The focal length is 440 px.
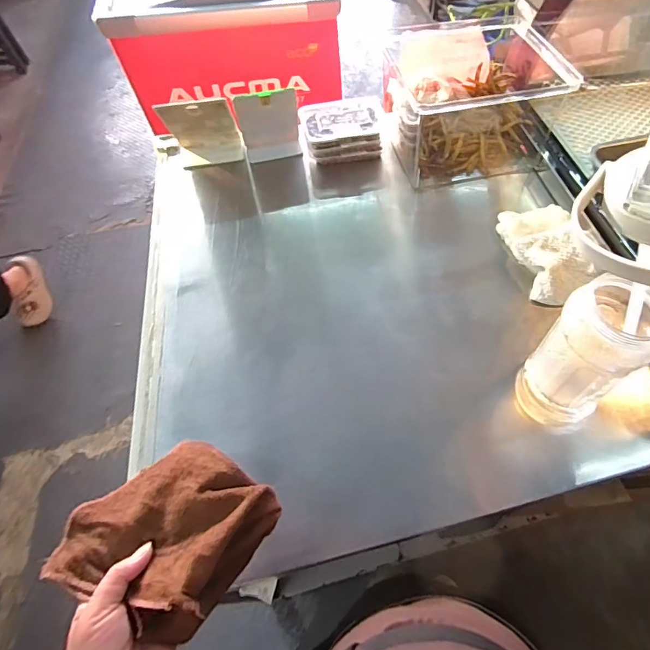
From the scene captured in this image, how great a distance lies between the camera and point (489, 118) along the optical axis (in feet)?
2.708

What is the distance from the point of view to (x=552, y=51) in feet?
2.285

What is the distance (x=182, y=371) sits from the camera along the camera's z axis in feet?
2.220

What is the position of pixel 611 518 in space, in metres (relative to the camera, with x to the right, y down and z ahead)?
(1.008, 0.662, 1.530)

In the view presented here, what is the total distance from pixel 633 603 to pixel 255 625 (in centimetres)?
110.3

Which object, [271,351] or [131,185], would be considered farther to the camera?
[131,185]

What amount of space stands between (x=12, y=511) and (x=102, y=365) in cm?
49.4

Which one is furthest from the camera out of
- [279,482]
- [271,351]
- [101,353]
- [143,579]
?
[101,353]

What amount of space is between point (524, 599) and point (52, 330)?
195.5cm

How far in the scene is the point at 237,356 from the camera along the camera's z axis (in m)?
0.679

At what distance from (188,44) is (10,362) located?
53.40 inches

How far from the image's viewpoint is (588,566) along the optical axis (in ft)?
4.711

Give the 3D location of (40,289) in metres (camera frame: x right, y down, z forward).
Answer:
(-1.072, -0.165, 1.863)

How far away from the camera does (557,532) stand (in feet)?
4.906

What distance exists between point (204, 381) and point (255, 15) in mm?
1539

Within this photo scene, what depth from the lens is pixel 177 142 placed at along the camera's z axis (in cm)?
94.9

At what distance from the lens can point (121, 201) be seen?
7.535ft

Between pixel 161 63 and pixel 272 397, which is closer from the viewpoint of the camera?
pixel 272 397

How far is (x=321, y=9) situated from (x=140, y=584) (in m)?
1.819

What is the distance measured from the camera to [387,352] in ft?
2.165

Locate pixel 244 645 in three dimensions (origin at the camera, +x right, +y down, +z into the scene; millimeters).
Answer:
(-192, 819, 1352)

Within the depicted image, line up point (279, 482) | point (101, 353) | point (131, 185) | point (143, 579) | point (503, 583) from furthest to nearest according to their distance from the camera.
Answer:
1. point (131, 185)
2. point (101, 353)
3. point (503, 583)
4. point (279, 482)
5. point (143, 579)

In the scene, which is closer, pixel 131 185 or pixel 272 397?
pixel 272 397
